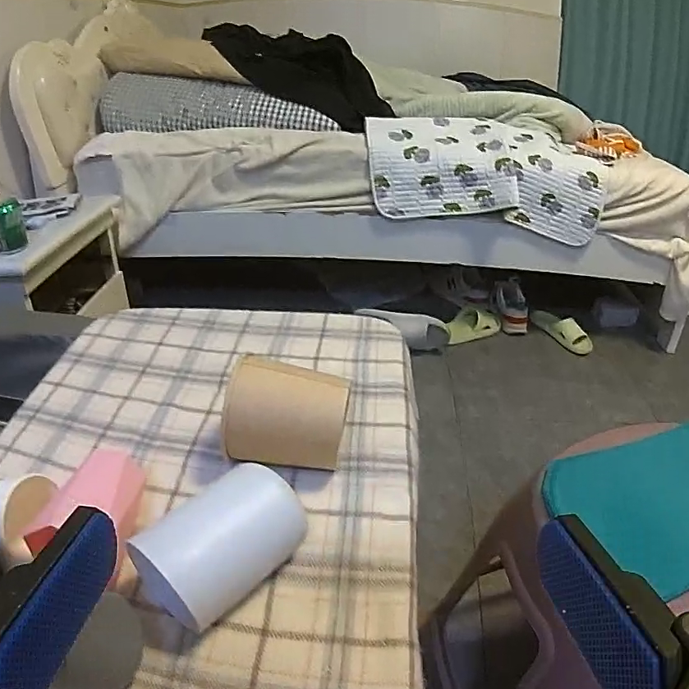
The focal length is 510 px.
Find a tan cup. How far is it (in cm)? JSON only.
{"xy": [286, 413], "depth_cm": 36.5}
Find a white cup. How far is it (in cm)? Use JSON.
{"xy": [213, 547], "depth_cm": 27.1}
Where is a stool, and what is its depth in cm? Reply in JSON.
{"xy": [678, 502], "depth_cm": 40.8}
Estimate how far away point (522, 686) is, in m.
0.423
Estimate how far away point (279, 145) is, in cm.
127.6
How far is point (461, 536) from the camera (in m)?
0.941
